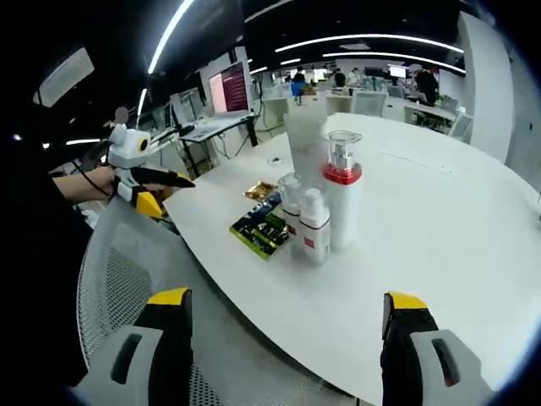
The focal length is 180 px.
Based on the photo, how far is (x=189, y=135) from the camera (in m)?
0.656

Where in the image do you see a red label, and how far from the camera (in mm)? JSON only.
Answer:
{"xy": [310, 238], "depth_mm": 205}

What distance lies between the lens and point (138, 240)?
0.219 meters

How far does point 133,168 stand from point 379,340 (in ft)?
1.464

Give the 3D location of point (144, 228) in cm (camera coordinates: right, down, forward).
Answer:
(-25.7, 3.5, 25.6)

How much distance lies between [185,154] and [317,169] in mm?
1926

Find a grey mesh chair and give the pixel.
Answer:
[127,288]

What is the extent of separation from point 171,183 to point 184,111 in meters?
5.036

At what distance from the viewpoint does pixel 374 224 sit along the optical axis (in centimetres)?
28.0

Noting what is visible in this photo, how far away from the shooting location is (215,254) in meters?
0.291

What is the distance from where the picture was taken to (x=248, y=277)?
0.247 m

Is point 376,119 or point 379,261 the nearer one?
point 379,261

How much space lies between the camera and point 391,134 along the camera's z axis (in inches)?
25.02

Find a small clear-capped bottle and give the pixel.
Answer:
(291, 201)

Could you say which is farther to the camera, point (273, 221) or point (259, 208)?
point (259, 208)

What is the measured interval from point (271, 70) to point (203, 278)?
223.89 inches

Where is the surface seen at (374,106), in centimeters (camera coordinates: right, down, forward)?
(99.5, -112.0, 149.0)

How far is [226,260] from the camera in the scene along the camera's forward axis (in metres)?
0.278

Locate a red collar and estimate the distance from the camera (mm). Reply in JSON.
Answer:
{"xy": [342, 175], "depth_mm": 180}

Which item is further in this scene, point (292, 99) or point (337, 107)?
point (292, 99)

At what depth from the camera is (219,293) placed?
0.832 feet

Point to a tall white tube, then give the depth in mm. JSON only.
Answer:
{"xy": [304, 145], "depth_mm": 202}
